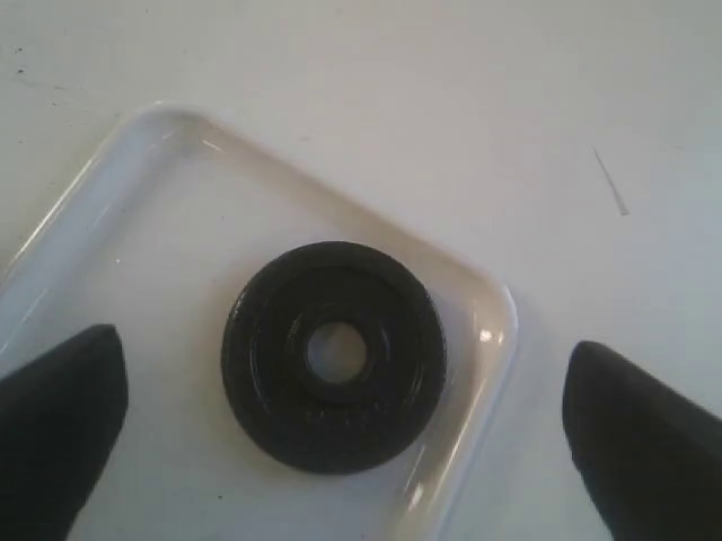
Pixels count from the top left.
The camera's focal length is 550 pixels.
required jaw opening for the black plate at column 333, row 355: 9 cm.
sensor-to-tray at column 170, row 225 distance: 25 cm.
